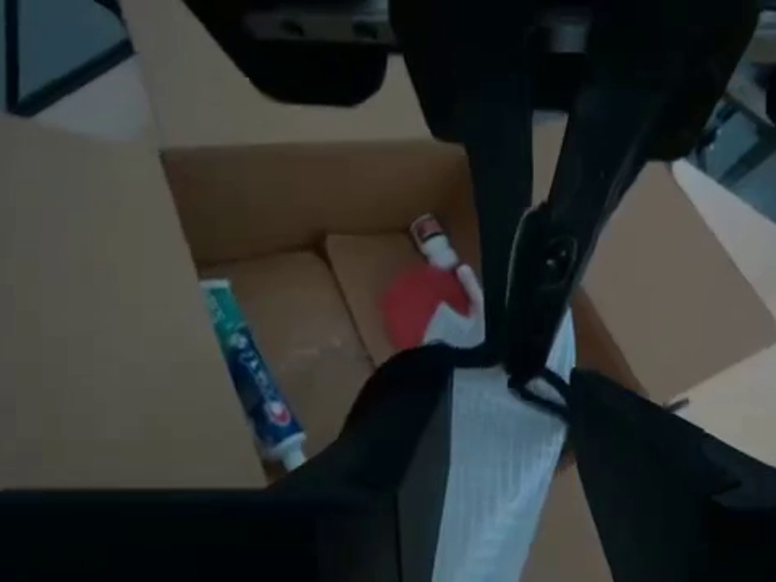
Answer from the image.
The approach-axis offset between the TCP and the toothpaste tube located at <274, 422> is 27 cm.
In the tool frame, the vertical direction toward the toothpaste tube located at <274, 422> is down.
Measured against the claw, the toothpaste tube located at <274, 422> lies left.
